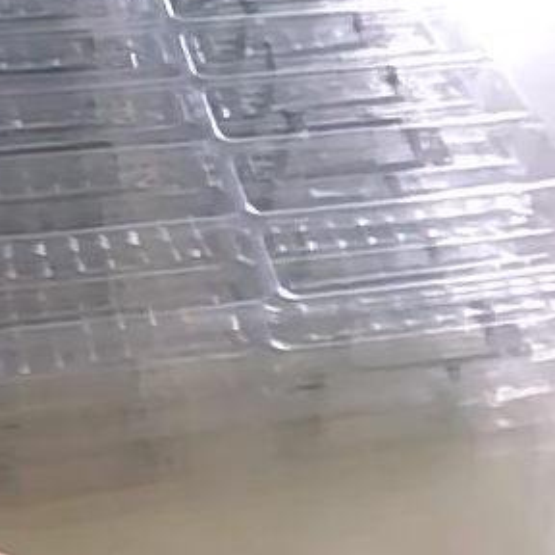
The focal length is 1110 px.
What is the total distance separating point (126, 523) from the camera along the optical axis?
0.520 meters

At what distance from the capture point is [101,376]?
1.524 feet

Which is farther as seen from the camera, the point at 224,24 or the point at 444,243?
the point at 224,24

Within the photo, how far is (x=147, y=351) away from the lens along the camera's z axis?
0.463 meters

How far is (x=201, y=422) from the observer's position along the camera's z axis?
480mm

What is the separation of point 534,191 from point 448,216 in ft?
0.136

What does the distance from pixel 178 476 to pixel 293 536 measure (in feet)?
0.213

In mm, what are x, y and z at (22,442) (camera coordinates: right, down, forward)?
(-110, 71, 476)

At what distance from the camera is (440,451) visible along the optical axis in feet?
1.803

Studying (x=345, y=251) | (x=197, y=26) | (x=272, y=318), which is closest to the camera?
(x=272, y=318)

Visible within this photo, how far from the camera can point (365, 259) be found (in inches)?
20.38

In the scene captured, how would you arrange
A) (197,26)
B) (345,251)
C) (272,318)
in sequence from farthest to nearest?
(197,26) → (345,251) → (272,318)

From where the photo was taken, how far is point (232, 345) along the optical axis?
46.5 cm

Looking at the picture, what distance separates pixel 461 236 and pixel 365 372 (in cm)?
8.0

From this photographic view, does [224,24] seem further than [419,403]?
Yes

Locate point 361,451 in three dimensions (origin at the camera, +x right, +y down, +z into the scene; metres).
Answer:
(0.040, 0.084, 0.539)

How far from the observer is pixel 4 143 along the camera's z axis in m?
0.541

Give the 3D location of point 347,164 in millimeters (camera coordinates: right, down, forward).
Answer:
(36, -57, 565)

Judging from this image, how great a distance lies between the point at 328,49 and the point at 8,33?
182 mm

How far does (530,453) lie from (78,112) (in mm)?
286

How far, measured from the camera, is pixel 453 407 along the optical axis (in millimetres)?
540

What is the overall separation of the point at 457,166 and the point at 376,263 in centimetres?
8.2
